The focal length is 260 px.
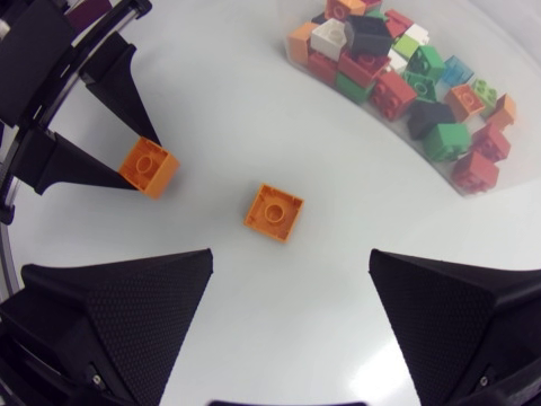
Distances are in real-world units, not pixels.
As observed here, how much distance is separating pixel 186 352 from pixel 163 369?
124 mm

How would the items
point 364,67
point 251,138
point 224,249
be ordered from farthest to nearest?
point 251,138, point 224,249, point 364,67

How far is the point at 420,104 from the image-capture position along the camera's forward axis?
0.14 metres

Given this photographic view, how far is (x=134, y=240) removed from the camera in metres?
0.20

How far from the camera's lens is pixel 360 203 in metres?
0.19

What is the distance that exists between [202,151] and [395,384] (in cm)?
25.4

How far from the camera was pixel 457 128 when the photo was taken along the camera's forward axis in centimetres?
13.2

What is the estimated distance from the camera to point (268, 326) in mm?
173

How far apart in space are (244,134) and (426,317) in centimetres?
19.1

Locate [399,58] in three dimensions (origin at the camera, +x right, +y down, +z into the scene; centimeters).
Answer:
(7.8, -8.9, 12.5)

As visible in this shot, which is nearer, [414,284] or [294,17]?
[414,284]

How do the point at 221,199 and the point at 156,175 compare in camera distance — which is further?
the point at 221,199

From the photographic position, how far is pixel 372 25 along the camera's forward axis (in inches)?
4.61

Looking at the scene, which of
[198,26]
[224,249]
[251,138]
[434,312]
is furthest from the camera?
[198,26]

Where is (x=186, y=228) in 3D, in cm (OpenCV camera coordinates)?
(-6.7, 2.1, 19.8)

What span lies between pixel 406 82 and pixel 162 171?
0.17 metres

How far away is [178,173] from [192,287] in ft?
0.45

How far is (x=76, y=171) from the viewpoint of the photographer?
0.12 metres

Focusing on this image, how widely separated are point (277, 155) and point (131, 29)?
32.6 centimetres

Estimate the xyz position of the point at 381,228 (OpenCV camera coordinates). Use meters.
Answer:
(0.085, 0.020, 0.183)

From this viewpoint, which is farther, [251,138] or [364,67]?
[251,138]

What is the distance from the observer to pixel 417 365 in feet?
0.21

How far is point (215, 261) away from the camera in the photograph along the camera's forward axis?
189 millimetres
